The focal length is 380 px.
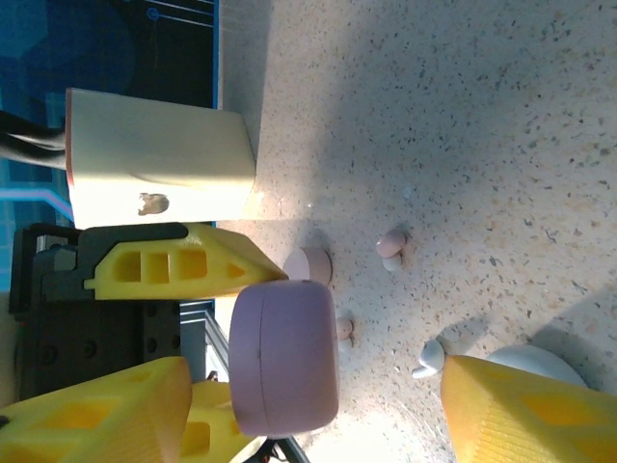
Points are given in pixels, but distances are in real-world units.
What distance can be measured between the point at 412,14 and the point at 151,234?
0.205 meters

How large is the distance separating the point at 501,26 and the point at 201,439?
216 mm

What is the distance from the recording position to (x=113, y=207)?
433mm

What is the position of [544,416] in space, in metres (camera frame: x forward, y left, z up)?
(0.071, -0.045, -0.035)

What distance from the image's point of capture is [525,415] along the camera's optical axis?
6.2 cm

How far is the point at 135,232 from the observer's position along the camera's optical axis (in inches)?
5.13

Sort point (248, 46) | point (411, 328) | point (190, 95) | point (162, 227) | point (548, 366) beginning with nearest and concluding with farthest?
1. point (162, 227)
2. point (548, 366)
3. point (411, 328)
4. point (248, 46)
5. point (190, 95)

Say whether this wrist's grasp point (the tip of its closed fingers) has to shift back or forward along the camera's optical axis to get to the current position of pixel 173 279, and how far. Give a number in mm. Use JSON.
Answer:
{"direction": "forward", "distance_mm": 34}

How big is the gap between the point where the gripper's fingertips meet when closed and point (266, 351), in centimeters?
1.5

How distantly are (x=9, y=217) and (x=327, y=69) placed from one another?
54.5 centimetres

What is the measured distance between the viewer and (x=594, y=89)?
147 millimetres

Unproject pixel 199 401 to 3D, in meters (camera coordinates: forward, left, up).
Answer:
(0.129, 0.038, -0.057)

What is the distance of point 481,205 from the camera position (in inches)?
7.62

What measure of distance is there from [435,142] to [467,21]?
0.206 ft

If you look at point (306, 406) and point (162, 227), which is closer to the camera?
point (306, 406)

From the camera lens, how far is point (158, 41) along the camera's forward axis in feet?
2.005

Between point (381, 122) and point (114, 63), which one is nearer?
point (381, 122)

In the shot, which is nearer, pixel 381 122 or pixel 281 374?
pixel 281 374

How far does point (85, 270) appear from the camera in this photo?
0.427 feet

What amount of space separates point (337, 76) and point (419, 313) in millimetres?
195

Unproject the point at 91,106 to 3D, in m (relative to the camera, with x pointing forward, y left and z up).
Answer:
(0.410, 0.240, 0.141)

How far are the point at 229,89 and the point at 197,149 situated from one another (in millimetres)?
153

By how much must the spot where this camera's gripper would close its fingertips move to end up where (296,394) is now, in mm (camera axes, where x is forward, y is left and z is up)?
(6, 5, -7)

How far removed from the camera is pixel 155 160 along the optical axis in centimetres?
41.6

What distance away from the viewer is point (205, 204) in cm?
48.0

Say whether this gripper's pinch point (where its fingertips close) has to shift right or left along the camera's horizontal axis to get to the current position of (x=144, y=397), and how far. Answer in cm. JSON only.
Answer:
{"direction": "left", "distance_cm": 3.3}

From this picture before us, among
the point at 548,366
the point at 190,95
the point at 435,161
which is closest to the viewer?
the point at 548,366
